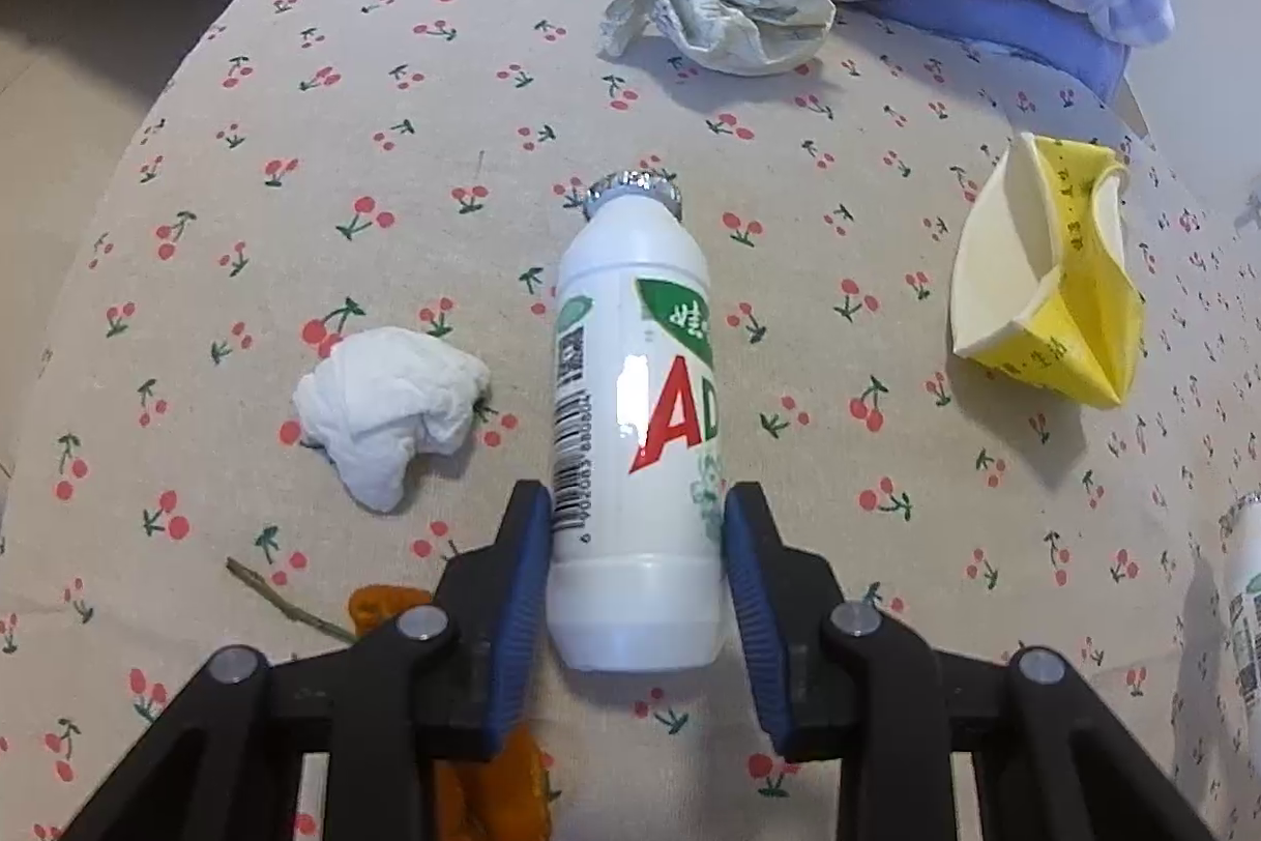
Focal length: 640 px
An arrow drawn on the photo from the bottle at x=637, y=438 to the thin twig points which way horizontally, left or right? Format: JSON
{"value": "left"}
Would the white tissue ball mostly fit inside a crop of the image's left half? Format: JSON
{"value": "yes"}
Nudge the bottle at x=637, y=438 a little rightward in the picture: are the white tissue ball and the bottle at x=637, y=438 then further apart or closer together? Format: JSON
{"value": "further apart"}
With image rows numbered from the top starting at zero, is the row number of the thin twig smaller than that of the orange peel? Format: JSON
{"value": "yes"}
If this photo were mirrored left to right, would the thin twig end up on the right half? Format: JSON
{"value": "yes"}
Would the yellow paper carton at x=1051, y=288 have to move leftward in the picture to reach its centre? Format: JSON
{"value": "yes"}
